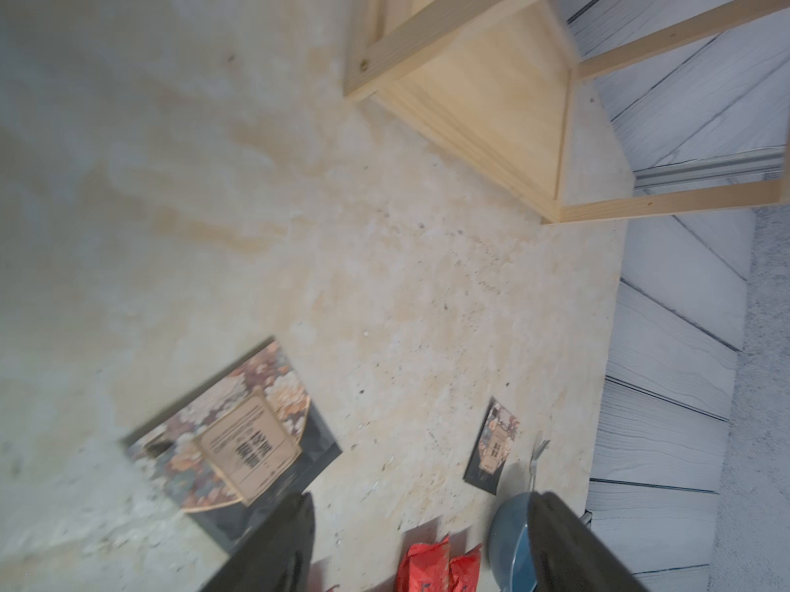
How far are the pincers' tips from the blue bowl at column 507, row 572? A rough figure will do. Reply in plain English.
Distance is 36 centimetres.

hmm, the beige label at column 247, row 445... left of my hand or right? Reply in plain English.
Should be left.

In the approach direction, what's the distance between the fingertips and the beige label at column 247, row 445? A rough figure will do. Reply in plain English.
Around 7 centimetres forward.

